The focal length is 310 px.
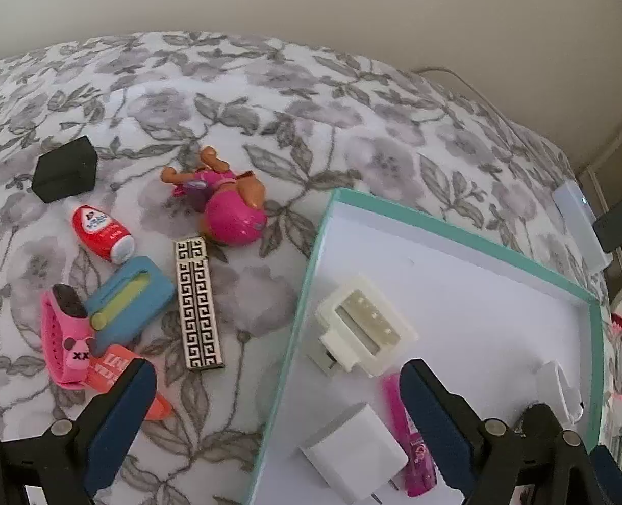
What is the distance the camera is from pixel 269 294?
192 mm

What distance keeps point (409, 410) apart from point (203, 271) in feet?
0.441

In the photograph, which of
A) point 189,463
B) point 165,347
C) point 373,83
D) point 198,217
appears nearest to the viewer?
point 189,463

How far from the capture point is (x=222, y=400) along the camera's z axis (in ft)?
0.519

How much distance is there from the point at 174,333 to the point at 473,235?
0.213 meters

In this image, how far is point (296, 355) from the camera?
17.6 centimetres

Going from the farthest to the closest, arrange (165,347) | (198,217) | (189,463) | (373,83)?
(373,83) → (198,217) → (165,347) → (189,463)

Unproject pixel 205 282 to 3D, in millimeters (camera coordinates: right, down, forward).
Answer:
(-61, 17, 174)

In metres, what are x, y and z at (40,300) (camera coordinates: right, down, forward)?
(-0.189, 0.031, 0.157)

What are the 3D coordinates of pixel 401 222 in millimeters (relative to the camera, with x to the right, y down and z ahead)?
(64, -22, 214)

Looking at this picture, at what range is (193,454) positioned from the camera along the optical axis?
14.0 cm

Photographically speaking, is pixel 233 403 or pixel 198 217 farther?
pixel 198 217

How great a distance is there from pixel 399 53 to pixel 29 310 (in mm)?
505

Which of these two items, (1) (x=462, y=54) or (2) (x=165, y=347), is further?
(1) (x=462, y=54)

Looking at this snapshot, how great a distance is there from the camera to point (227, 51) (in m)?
0.319

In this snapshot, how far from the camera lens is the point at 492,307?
0.215 meters

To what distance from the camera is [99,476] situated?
0.161 feet

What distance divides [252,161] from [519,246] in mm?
257

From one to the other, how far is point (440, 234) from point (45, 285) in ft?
0.946

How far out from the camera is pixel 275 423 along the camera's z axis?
0.510 feet

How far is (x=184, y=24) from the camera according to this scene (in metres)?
0.348

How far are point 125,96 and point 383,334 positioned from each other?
1.070 ft

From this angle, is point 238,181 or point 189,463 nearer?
point 189,463
